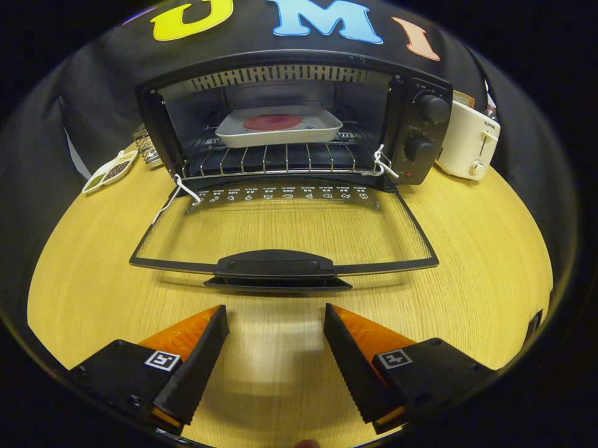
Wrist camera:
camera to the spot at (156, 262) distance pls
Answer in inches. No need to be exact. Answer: roughly 5 inches
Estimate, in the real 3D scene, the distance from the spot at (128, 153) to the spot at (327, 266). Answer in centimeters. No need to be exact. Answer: roughly 57 centimeters
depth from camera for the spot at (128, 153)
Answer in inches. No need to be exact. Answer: roughly 14 inches
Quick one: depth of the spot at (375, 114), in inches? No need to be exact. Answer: roughly 8 inches
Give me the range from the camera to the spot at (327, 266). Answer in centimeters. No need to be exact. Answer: roughly 13 centimeters
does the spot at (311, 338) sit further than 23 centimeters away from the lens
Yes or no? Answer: no
